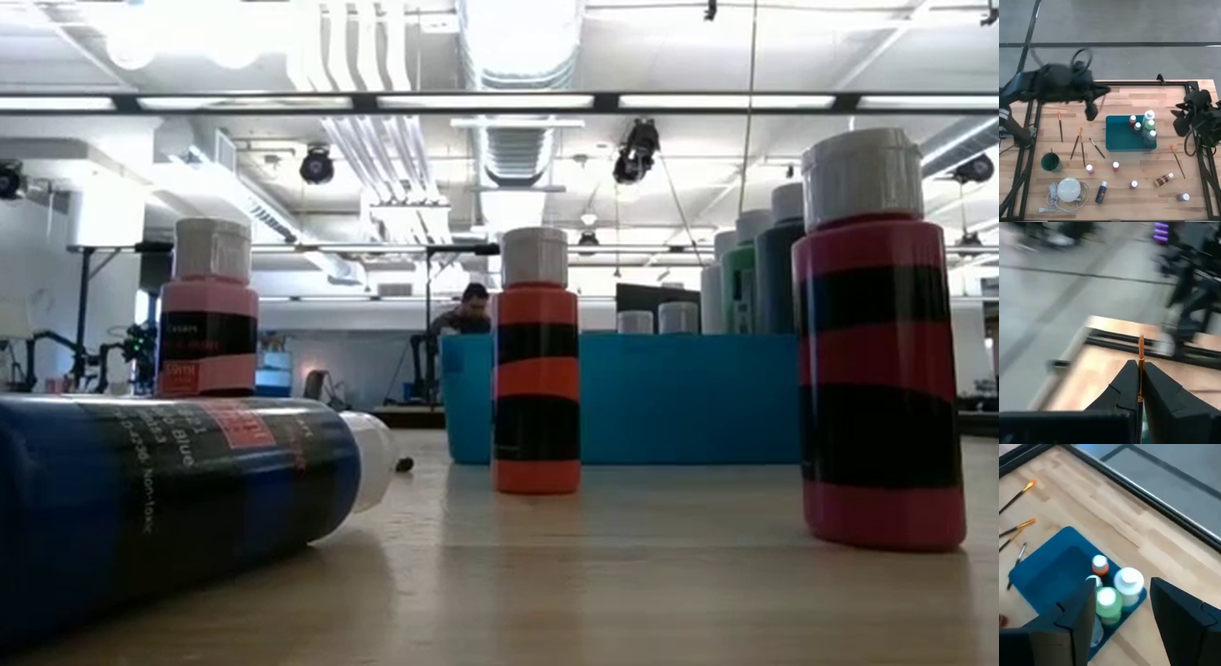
3 meters: is the spot at pixel (1022, 377) farther than that from the camera?
Answer: No.
4 meters: is the spot at pixel (1044, 361) farther than that from the camera?
Answer: No.
5.8 meters: is the spot at pixel (1161, 297) farther than that from the camera?
Answer: No.
0.26 meters: is the spot at pixel (1199, 282) farther than that from the camera?
Answer: Yes.
8 meters: is the spot at pixel (1113, 274) farther than that from the camera?
Answer: No.
